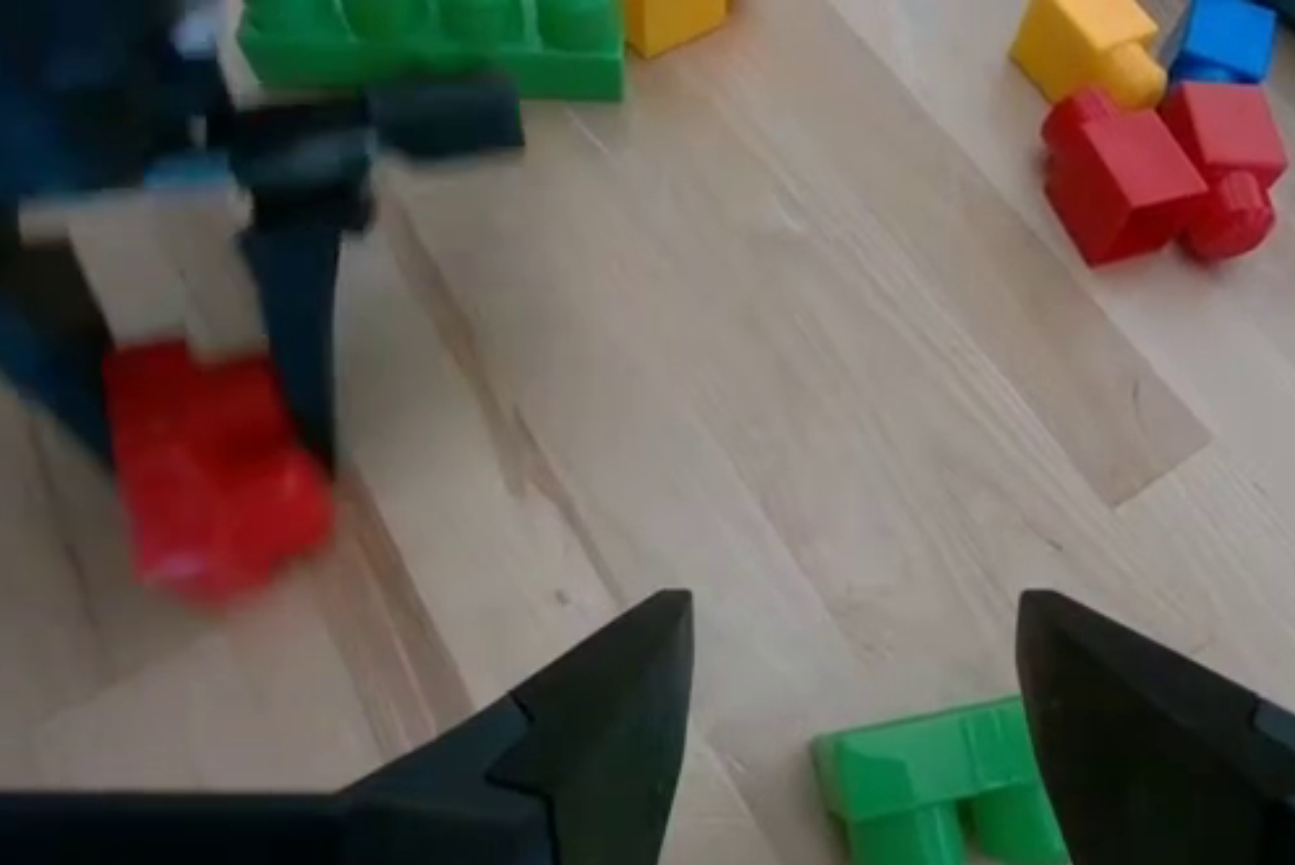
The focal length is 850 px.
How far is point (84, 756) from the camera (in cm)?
20.5
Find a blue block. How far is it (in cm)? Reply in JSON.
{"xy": [1220, 48], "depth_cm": 30.4}
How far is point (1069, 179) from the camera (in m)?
0.293
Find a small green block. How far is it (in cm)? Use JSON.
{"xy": [319, 43], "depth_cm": 27.9}
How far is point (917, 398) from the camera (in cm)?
26.9
